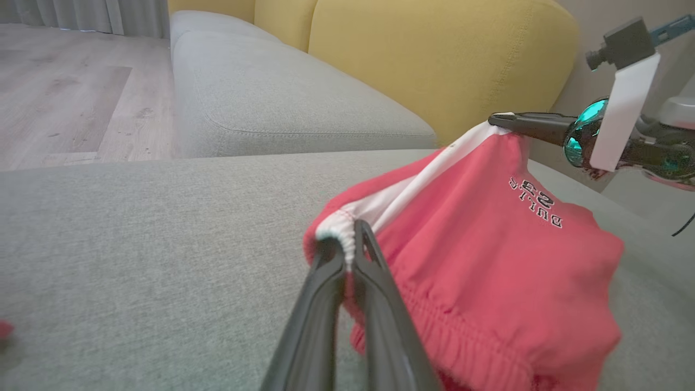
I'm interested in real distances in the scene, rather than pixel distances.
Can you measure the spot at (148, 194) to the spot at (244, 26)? 73.6 inches.
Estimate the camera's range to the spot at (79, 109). 41.8 inches.
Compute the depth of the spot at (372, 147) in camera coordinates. 21.9 inches.
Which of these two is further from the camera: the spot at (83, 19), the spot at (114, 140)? The spot at (83, 19).
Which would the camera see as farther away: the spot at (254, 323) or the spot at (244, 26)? The spot at (244, 26).
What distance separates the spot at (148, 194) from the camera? 7.3 inches.
